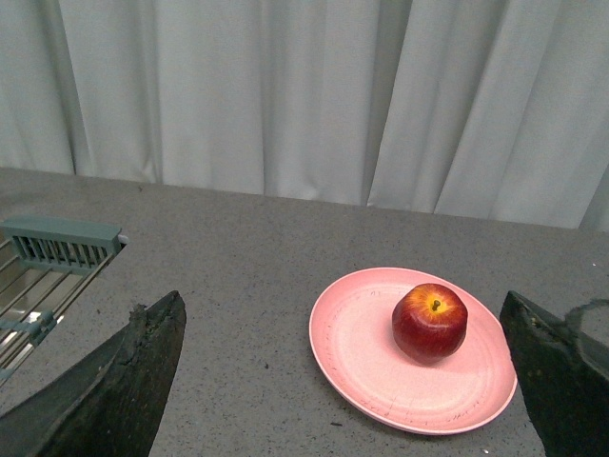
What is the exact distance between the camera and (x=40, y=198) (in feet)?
2.26

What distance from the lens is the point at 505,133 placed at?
0.61 m

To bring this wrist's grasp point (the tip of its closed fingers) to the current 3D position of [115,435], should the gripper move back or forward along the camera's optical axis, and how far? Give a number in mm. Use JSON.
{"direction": "back", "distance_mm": 32}

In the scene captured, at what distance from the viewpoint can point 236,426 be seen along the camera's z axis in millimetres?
354

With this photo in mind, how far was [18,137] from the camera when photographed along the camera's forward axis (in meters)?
0.74

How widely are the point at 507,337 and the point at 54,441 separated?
0.10 meters

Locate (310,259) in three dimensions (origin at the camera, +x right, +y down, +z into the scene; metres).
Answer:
(0.010, 0.038, 0.578)

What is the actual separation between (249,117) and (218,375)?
43.6cm

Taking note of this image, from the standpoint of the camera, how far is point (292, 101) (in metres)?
0.64

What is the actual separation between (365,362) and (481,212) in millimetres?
432

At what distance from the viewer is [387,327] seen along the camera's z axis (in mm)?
461

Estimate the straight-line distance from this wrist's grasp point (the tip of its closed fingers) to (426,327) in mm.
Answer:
311

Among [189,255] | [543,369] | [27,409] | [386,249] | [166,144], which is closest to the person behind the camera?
[27,409]

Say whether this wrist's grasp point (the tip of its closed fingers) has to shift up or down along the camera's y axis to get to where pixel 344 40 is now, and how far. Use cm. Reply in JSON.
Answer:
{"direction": "up", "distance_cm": 31.1}

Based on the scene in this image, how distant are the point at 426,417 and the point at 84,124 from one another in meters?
0.73

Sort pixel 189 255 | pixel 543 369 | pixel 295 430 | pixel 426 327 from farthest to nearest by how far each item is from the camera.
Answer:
pixel 189 255, pixel 426 327, pixel 295 430, pixel 543 369

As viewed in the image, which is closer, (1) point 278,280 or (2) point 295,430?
(2) point 295,430

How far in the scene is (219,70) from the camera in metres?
0.62

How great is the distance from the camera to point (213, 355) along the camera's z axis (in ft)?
1.38

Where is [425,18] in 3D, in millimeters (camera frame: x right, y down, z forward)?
(173, -306, 533)

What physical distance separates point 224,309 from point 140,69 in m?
0.46

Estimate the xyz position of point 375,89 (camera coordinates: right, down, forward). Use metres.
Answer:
(0.117, -0.238, 0.620)

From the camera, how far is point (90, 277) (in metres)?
0.55

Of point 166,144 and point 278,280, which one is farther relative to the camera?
point 166,144

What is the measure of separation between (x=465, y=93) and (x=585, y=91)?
174 millimetres

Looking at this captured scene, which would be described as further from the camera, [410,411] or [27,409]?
[410,411]

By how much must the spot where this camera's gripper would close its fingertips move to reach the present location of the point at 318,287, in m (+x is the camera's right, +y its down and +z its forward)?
(0.010, 0.054, 0.425)
